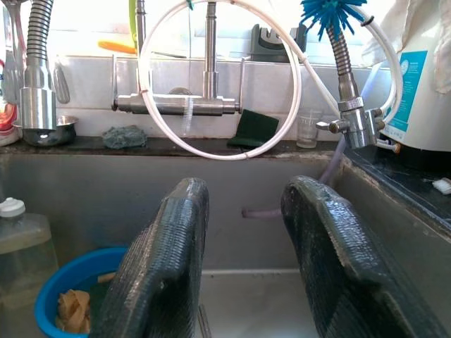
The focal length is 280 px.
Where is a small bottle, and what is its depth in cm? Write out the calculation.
Position in the image: (17, 240)
Opposite edges: (28, 213), (28, 305)
Size in pixels = 305 - 213 = 92 px
Real size: about 13.9 cm
Depth = focal length * real size / size in pixels = 280 * 13.9 / 92 = 42.3 cm
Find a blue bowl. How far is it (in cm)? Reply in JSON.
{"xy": [48, 299], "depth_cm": 38.1}
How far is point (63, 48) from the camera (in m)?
0.442
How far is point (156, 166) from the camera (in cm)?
42.4
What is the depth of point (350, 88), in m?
0.284
